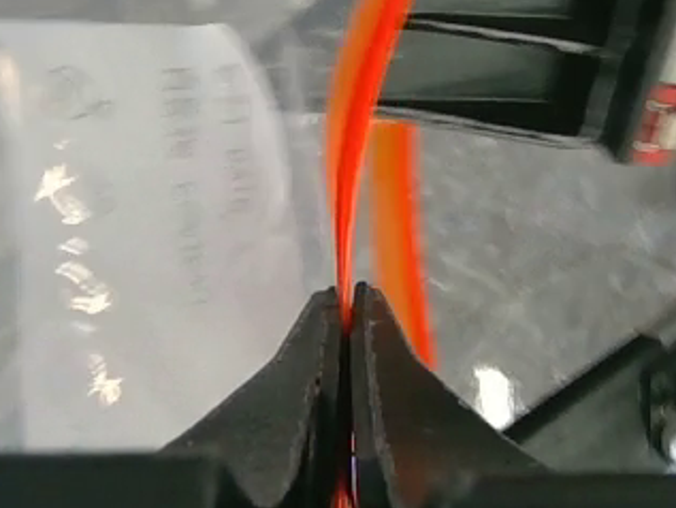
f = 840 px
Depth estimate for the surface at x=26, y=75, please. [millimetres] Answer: ~263 mm
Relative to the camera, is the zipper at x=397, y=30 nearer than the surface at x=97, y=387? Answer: yes
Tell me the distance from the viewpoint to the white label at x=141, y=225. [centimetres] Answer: ~30.1 cm
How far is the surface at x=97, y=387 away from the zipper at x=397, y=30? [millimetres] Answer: ~186 mm
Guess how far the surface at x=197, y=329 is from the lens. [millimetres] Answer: ~328 mm
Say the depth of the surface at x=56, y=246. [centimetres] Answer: ~28.4 cm
